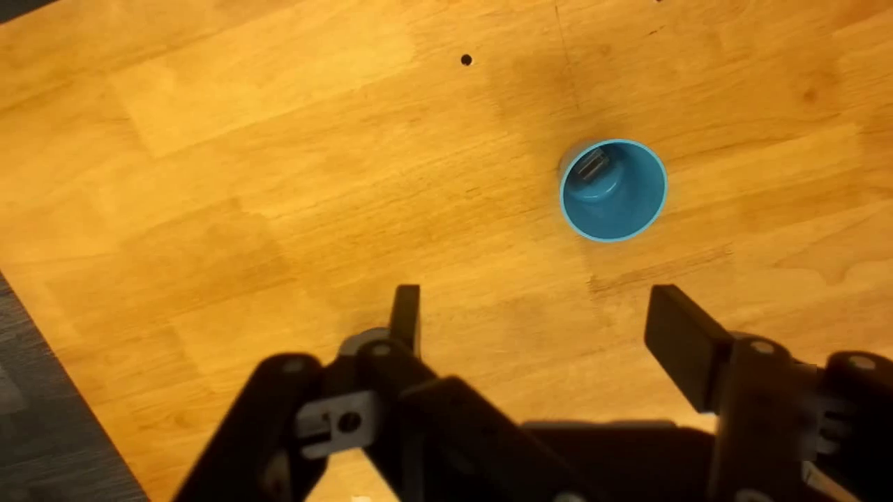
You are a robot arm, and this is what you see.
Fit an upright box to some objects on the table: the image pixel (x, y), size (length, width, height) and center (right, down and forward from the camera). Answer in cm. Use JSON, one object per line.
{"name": "blue plastic cup", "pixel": [623, 200], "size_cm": [7.1, 6.5, 8.6], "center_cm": [13.1, -5.4, 42.3]}

